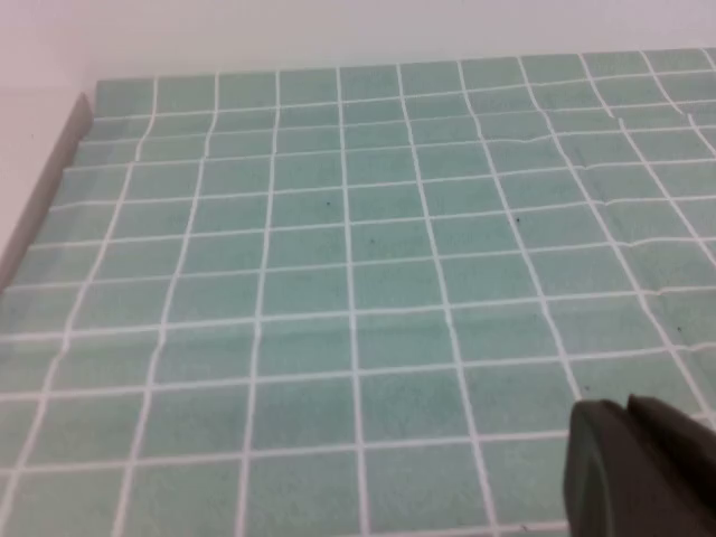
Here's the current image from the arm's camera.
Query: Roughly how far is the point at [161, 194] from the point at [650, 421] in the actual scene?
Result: 45.5 cm
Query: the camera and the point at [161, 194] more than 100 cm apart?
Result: Nope
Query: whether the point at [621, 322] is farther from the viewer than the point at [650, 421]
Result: Yep
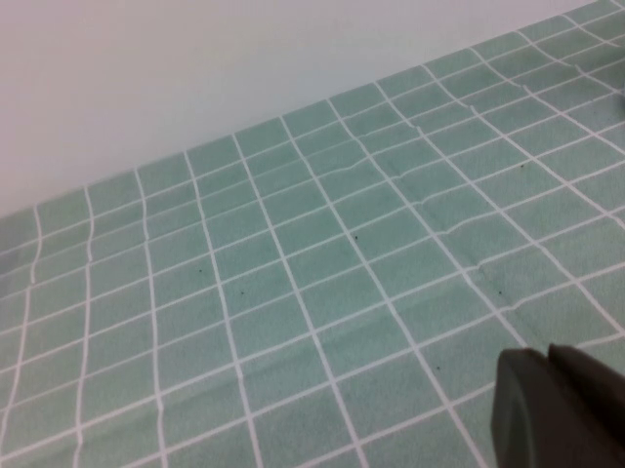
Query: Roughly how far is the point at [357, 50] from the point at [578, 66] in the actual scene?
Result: 18.9 cm
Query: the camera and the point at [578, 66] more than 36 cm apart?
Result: Yep
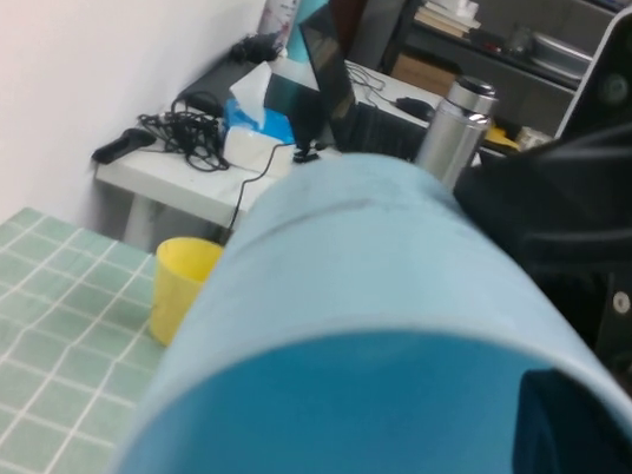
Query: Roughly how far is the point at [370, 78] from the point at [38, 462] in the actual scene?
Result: 189.2 cm
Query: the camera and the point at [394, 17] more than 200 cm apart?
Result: Yep
